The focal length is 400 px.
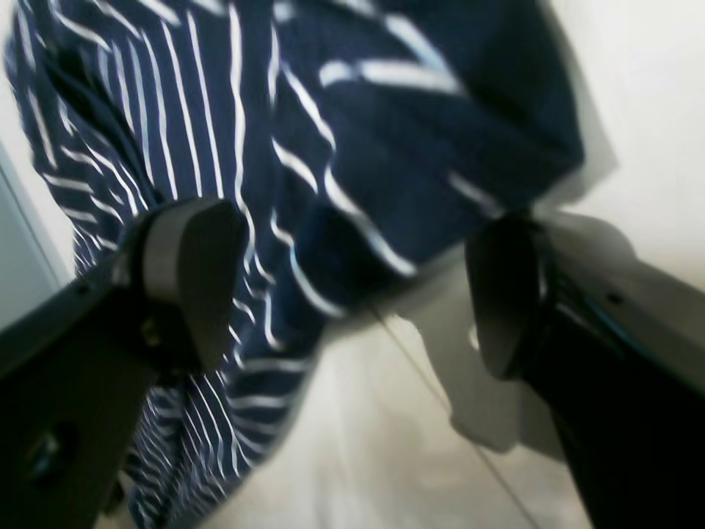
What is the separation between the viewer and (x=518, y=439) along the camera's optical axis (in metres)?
0.119

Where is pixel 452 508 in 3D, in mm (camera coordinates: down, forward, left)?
(87, 143, -36)

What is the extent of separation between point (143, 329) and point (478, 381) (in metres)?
0.094

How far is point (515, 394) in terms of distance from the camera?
0.382ft

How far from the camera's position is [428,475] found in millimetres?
147

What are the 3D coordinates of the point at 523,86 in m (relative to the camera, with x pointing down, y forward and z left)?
(-0.034, 0.076, -0.032)

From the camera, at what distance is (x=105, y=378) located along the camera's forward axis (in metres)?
0.069

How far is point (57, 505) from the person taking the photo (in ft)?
0.198

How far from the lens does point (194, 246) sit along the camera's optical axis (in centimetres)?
8.2

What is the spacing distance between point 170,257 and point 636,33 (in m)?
0.103

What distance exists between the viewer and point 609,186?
3.53 inches

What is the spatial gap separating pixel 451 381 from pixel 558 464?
36 millimetres

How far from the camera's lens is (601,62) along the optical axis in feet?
0.283

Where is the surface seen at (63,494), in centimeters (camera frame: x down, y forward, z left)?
(3.6, 6.1, 4.5)

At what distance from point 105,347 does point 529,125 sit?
0.087 metres

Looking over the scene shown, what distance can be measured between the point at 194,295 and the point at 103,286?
0.65 inches

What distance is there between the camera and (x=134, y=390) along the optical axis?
0.076 m
